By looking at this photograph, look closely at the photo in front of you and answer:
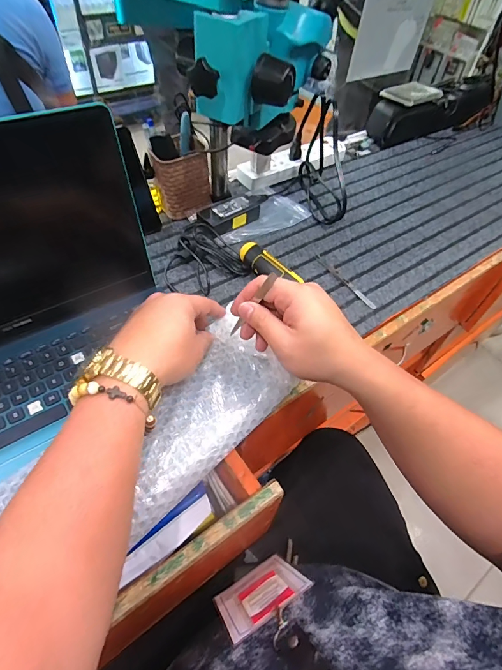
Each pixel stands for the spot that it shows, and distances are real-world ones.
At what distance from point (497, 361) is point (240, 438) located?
1.487 meters

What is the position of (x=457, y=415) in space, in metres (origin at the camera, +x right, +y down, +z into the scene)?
(0.187, 0.073, 0.332)

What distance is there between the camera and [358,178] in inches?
32.04

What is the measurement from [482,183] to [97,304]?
2.746ft

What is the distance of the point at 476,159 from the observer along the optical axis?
0.898 m

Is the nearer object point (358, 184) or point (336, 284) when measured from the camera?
point (336, 284)

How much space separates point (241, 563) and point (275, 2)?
0.750m

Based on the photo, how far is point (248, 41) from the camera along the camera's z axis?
1.394ft

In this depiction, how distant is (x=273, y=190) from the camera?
2.465 ft

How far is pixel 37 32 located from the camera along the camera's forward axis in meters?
0.763

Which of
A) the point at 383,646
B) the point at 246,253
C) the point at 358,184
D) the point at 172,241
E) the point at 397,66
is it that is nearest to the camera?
the point at 383,646

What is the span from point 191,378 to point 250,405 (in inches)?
2.87

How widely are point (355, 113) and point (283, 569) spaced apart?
5.384 ft

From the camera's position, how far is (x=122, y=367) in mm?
317

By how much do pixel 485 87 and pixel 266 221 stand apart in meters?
0.787

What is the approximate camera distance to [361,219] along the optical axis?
2.346 ft

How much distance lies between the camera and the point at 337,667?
0.893ft

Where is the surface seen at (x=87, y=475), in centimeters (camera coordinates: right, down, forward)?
(-11.4, 9.9, 26.1)

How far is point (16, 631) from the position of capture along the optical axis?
0.198 m

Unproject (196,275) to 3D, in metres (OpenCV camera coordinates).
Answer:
(-0.084, -0.091, 0.580)

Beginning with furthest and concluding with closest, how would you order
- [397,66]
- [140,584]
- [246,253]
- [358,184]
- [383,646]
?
[397,66] > [358,184] > [246,253] > [140,584] > [383,646]

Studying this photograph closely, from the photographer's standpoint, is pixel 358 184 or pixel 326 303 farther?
pixel 358 184

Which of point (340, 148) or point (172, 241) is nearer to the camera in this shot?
point (172, 241)
